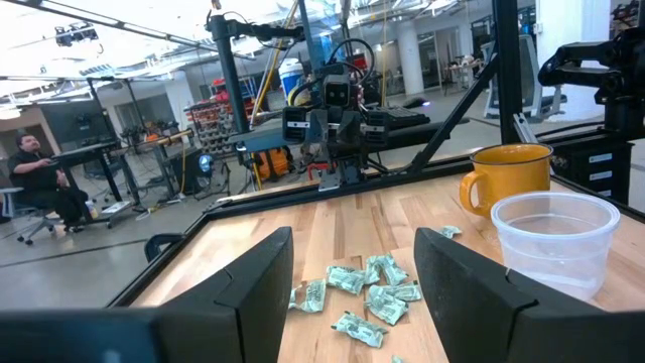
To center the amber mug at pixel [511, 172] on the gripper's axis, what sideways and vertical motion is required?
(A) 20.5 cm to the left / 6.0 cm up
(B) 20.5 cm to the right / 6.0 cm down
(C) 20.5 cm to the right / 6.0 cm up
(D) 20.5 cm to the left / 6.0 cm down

B

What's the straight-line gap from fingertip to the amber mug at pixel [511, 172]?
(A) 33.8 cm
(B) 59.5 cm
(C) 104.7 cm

A

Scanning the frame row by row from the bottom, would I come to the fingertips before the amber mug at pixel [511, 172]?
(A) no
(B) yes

B

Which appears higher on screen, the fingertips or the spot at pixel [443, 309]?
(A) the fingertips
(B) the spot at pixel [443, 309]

A

